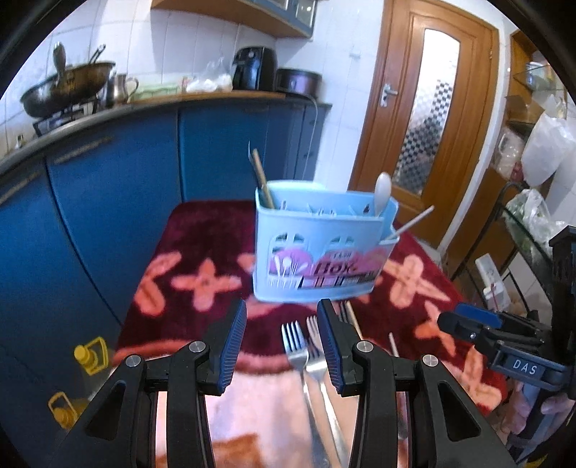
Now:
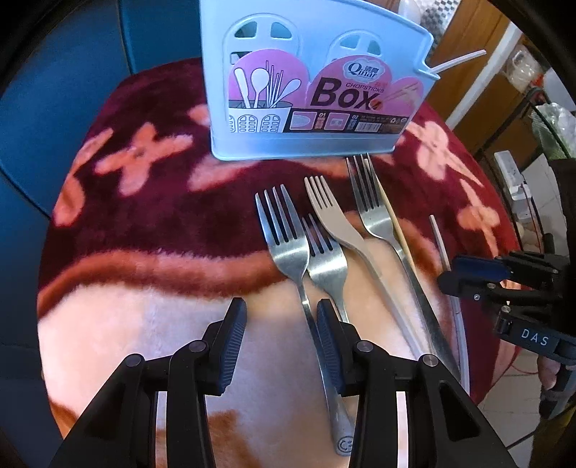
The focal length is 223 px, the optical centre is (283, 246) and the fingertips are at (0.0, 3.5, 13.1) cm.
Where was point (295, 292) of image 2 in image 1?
[298, 377]
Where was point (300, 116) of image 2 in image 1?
[307, 280]
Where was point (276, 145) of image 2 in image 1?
[293, 295]
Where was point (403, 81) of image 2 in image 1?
[370, 252]
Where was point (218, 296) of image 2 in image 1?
[255, 375]
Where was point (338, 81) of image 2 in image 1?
[329, 262]
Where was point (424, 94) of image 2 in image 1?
[388, 254]
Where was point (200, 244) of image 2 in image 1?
[248, 347]
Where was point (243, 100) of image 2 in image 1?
[277, 272]
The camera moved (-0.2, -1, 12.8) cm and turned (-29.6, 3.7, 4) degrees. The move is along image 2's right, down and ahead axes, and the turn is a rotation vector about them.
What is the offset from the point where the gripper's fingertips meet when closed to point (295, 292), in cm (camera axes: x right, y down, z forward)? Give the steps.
Same point in image 1: (298, 377)
Lens distortion: too large to triangulate
Depth by eye ≈ 12.8 cm
Right of the camera = (x - centre x) · depth / focal length = (295 - 283) · 12.8 / 223 = 0.7 cm
Down from the camera = (y - centre y) · depth / focal length = (292 - 246) · 12.8 / 223 = 2.6 cm
Offset = (right, down, depth) - fingertips = (0.7, 2.6, 12.8) - (0.0, 3.5, 13.1) = (0.7, -0.9, -0.3) cm
Between the fingers? yes
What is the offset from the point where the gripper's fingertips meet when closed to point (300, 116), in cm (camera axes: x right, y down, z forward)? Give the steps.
Same point in image 1: (307, 280)
Lens distortion: too large to triangulate
Depth by eye ≈ 14.2 cm
Right of the camera ≈ 1.2 cm
Down from the camera ≈ -9.4 cm
Offset = (right, down, depth) - fingertips = (1.2, -9.4, 14.2) - (0.0, 3.5, 13.1) = (1.2, -12.9, 1.1) cm
Between the fingers? no
